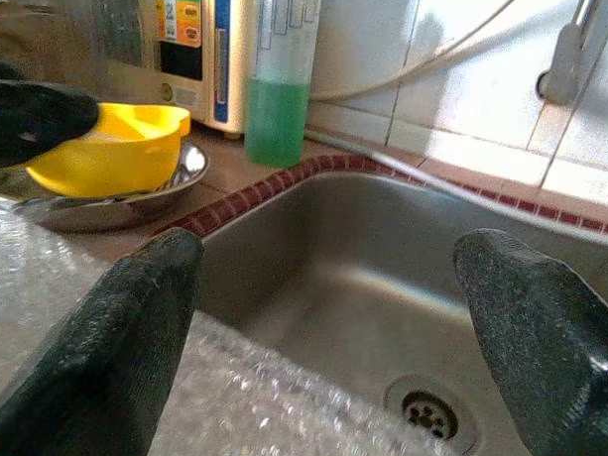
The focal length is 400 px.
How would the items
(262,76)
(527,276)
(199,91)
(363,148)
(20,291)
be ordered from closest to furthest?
(527,276), (20,291), (262,76), (199,91), (363,148)

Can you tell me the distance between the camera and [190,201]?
0.314 metres

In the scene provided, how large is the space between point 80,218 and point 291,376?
169 millimetres

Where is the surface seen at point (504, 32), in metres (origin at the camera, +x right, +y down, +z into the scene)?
(0.214, -0.209, 0.419)

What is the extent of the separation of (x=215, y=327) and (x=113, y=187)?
0.143 meters

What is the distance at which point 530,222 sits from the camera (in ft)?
1.275

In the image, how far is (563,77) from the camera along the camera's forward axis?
1.166 ft

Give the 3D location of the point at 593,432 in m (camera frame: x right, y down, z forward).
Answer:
(0.042, 0.030, 0.058)

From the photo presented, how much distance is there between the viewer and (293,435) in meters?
0.129

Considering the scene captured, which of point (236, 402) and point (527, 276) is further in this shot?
point (236, 402)

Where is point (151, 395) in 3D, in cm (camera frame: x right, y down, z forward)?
(-2.7, 2.9, 7.0)

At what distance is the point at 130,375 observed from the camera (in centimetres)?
6.3

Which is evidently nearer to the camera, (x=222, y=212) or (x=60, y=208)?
(x=60, y=208)

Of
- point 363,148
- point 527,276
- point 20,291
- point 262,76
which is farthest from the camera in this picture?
point 363,148

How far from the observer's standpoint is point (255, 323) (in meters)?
0.392

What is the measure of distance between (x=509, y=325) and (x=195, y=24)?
1.341 feet

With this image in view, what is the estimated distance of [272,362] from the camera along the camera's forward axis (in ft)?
0.513

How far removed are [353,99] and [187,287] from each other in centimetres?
48.4

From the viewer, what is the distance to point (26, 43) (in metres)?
0.367

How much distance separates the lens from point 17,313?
166 millimetres

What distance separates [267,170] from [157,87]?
0.162 m

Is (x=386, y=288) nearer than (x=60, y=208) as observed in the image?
No

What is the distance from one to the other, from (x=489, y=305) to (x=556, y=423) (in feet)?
0.082
